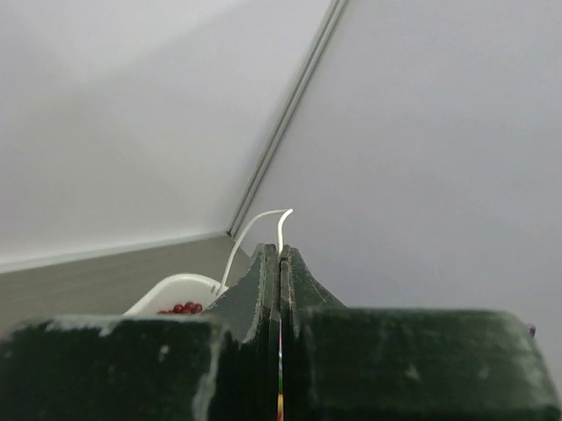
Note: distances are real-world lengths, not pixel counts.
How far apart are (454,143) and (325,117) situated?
34.3 cm

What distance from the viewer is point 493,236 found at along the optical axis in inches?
30.24

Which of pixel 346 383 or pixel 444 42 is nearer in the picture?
pixel 346 383

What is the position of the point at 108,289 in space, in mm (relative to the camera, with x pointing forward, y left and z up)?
(814, 374, -172)

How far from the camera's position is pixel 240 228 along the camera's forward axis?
48.56 inches

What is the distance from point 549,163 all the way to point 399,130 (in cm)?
31.1

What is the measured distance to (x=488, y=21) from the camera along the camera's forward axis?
0.747 m

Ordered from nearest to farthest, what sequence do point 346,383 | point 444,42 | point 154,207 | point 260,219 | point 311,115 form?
point 346,383 < point 444,42 < point 154,207 < point 311,115 < point 260,219

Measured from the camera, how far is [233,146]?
102.9 centimetres

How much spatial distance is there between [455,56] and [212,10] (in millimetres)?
521

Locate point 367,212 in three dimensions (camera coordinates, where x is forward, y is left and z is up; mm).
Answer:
(945, -220, -5)

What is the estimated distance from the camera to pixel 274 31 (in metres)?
0.883

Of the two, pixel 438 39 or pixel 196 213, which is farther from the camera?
pixel 196 213

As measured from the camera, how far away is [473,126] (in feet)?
2.551

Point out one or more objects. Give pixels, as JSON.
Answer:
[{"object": "thin white cord", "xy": [281, 231]}]

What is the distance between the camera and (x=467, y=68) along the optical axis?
778 mm

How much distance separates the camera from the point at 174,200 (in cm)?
99.6

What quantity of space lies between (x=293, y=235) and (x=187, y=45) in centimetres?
57.8
